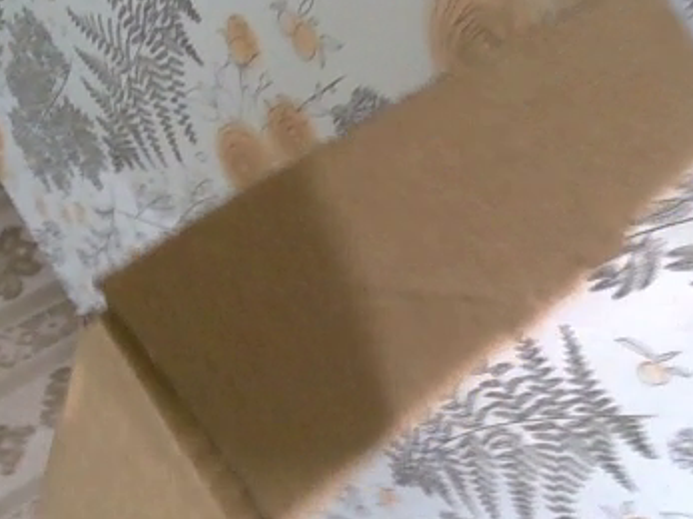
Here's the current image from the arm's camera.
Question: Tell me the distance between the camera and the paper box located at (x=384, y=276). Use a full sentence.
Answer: Seen from the camera, the paper box located at (x=384, y=276) lies at a depth of 12.3 cm.

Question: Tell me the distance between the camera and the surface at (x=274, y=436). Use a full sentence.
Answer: Seen from the camera, the surface at (x=274, y=436) lies at a depth of 11.2 cm.

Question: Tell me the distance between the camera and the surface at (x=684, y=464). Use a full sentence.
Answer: Seen from the camera, the surface at (x=684, y=464) lies at a depth of 22.8 cm.

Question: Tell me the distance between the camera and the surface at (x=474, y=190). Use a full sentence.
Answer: Seen from the camera, the surface at (x=474, y=190) lies at a depth of 13.3 cm.

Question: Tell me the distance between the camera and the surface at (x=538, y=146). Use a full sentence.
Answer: Seen from the camera, the surface at (x=538, y=146) lies at a depth of 14.1 cm.

